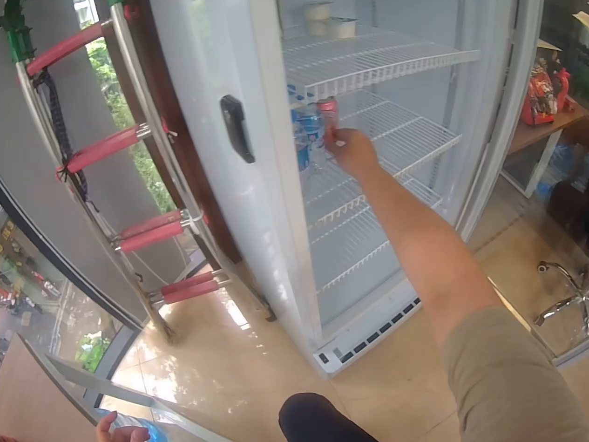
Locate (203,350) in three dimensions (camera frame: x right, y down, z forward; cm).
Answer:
(-42.5, 59.0, 117.3)

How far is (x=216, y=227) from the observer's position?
1141 mm

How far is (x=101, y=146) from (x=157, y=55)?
312 millimetres

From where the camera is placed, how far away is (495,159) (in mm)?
579

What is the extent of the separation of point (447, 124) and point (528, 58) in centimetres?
30.1

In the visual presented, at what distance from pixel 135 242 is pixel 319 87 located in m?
0.736

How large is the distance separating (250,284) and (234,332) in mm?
242

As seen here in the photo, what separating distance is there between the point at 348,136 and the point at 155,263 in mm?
1115

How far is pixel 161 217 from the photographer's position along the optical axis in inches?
32.73

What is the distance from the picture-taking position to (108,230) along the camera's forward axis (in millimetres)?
785

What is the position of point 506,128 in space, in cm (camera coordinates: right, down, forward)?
(49.4, -22.0, 50.8)

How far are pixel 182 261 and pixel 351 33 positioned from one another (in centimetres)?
115.6

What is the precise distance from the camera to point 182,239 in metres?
1.595

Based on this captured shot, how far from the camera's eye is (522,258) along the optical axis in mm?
1155

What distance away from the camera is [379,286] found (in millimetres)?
858

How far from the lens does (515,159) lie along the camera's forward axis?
129.9cm

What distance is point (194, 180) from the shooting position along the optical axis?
3.215ft

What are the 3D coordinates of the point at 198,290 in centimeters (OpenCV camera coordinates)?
(-35.9, 25.7, 100.5)
